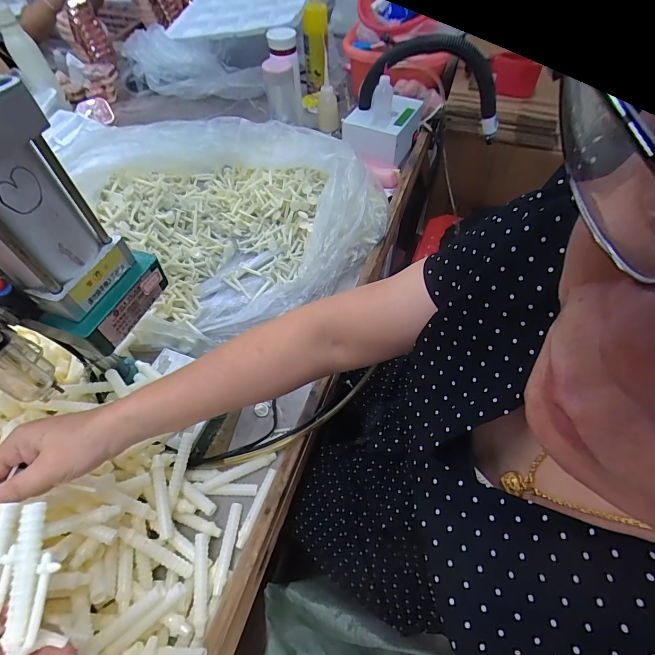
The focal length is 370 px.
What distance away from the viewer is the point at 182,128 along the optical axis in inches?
28.51

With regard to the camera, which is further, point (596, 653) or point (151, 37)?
point (151, 37)

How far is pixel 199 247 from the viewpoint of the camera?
2.259 ft

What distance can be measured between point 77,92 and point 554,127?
1.326 metres

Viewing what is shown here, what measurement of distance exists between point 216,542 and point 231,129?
720mm

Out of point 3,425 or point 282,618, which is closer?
point 3,425

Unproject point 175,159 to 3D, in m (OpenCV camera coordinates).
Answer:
(-0.314, -0.347, 0.762)

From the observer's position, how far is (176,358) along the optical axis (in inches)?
21.42

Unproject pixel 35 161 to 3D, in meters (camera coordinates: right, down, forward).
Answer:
(-0.188, -0.107, 0.238)

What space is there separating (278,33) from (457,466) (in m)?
1.003

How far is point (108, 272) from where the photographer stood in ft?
1.000

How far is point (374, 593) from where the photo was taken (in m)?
0.464

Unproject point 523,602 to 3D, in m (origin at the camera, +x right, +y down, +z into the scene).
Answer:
(0.108, 0.152, 0.205)

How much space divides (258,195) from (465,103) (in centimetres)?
52.7

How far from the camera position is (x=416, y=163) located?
815 mm

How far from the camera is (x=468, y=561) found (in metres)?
0.228

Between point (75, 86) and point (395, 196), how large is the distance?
3.550 ft

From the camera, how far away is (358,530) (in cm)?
49.1

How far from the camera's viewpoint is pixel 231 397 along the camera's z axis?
14.15 inches

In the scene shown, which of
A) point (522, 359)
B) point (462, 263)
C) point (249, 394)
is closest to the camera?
point (522, 359)

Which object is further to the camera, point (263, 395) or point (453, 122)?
point (453, 122)

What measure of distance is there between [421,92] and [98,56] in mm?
1091

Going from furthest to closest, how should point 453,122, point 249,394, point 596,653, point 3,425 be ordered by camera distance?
point 453,122 → point 3,425 → point 249,394 → point 596,653
